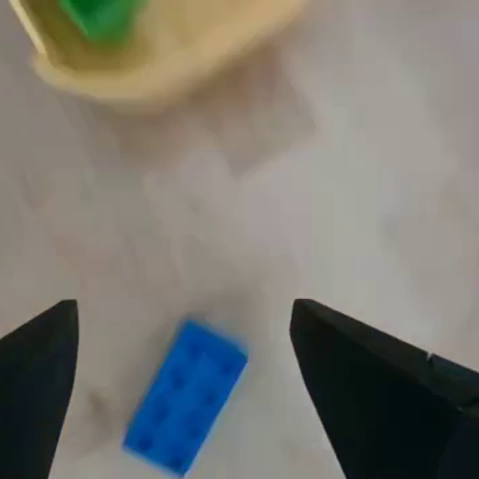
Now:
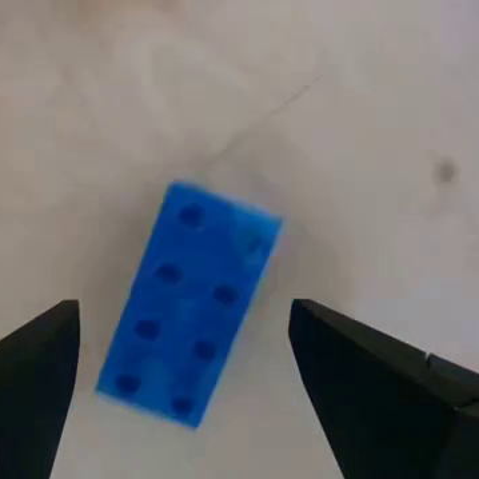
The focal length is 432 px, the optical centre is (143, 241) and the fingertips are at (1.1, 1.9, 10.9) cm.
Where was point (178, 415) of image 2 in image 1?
[173, 467]
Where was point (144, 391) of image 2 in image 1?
[154, 449]
